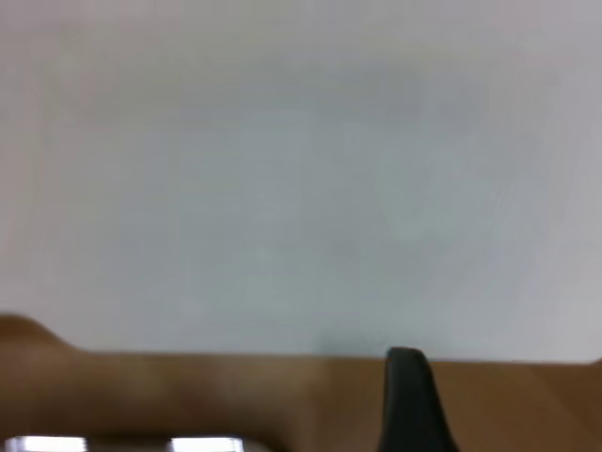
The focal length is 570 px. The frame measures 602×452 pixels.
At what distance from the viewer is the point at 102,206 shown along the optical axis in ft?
1.185

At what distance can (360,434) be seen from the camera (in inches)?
14.86

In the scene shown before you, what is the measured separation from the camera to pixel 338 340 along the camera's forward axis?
37.3cm

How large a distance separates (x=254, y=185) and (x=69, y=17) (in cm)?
15.5

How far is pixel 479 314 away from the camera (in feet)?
1.225

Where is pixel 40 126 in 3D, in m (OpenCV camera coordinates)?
(-0.157, -0.064, 0.357)

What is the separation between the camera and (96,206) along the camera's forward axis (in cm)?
36.1

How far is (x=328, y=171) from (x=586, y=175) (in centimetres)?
16.6

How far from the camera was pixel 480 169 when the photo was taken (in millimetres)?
367

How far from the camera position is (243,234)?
0.364 metres

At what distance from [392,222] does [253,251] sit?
91 millimetres

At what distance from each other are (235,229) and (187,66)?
10.6 cm

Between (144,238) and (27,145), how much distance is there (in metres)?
0.091

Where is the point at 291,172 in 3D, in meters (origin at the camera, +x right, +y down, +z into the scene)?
(-0.003, -0.037, 0.361)

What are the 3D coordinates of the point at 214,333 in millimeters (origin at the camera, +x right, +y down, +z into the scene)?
(-52, 67, 371)

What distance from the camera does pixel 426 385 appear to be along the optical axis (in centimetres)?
10.6

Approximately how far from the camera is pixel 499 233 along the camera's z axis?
1.204 ft
